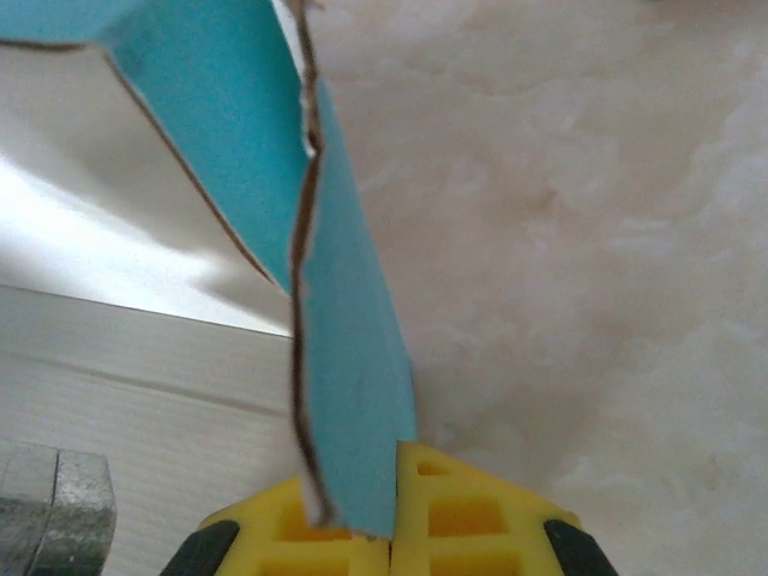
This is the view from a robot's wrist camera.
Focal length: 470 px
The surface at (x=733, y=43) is 0.0 cm above the floor.
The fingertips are 6.0 cm off the floor.
